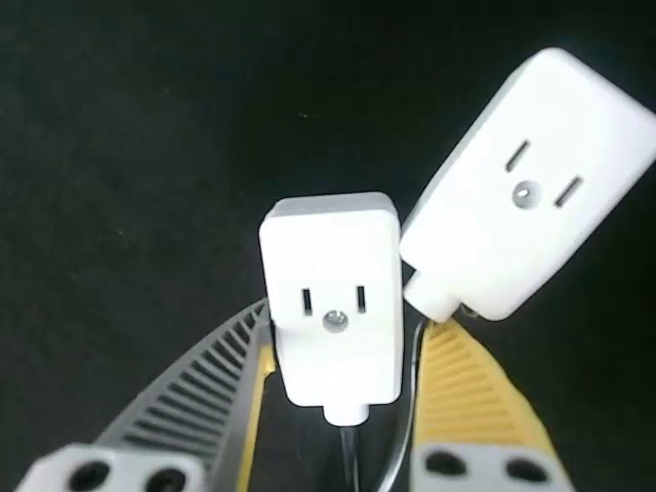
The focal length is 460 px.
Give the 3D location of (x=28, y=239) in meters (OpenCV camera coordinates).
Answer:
(-0.113, -0.004, 0.176)

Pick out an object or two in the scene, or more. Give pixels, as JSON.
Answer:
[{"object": "outlet socket", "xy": [329, 296]}]

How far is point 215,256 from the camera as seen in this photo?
0.17 metres

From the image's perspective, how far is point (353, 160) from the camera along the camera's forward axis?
0.482 ft

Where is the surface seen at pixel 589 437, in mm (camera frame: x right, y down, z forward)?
(91, 65, 160)

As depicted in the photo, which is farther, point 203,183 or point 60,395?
point 60,395

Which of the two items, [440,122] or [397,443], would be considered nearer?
[440,122]

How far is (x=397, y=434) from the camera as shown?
0.17 meters

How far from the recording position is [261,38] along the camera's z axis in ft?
0.46

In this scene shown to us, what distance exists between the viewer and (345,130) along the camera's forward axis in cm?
14.5

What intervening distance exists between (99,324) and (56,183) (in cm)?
5.5

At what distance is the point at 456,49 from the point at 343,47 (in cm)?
3.3

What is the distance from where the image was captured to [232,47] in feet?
0.47

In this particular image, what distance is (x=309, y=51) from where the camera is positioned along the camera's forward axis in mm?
140

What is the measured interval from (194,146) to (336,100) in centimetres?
5.0

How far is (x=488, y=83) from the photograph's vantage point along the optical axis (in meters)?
0.13

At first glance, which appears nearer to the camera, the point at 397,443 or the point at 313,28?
the point at 313,28
